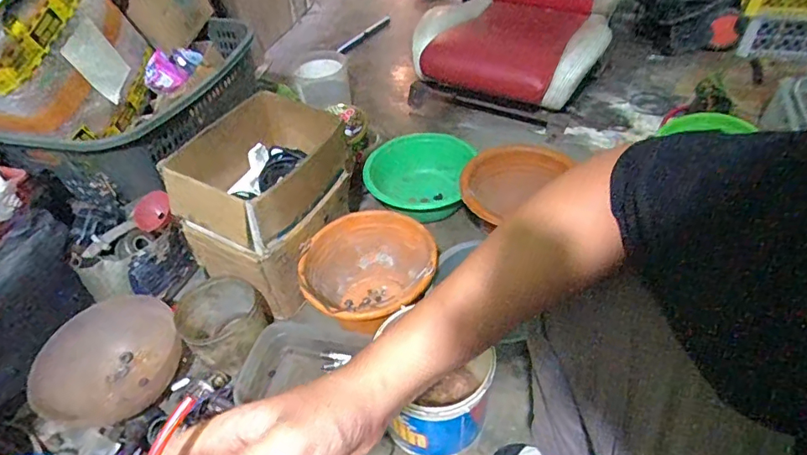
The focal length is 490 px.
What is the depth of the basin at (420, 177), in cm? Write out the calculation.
Edges: (368, 155), (476, 154)
True size: about 27.0 cm
Size in pixels = sqrt((476 - 368)^2 + (155 - 154)^2) = 108 px
Distance = focal length * true size / size in pixels = 490 * 27.0 / 108 = 122.5 cm
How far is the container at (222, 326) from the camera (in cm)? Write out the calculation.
Edges: (252, 285), (201, 363)
True size: about 18.1 cm
Size in pixels = sqrt((252 - 201)^2 + (363 - 285)^2) = 93 px
Distance = focal length * true size / size in pixels = 490 * 18.1 / 93 = 95.4 cm
